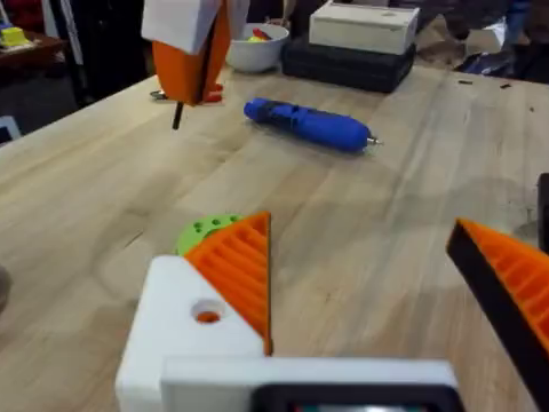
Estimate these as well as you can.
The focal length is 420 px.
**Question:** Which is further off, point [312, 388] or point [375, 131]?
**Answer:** The more distant is point [375, 131].

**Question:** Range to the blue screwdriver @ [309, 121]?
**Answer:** It's 603 millimeters away.

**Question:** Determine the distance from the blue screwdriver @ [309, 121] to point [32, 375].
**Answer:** approx 451 millimeters

